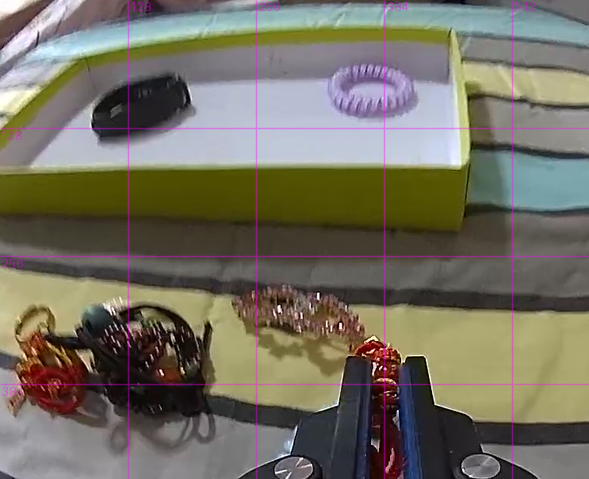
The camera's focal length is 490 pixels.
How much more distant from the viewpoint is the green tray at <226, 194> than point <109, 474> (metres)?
0.061 meters
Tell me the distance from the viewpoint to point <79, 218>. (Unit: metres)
0.243 meters
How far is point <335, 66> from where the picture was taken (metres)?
0.307 meters
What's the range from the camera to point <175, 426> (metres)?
0.156 meters
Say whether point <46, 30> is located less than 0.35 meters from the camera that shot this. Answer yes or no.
no
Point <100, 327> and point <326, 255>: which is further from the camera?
point <326, 255>
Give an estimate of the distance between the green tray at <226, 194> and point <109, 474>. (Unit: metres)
0.121 meters
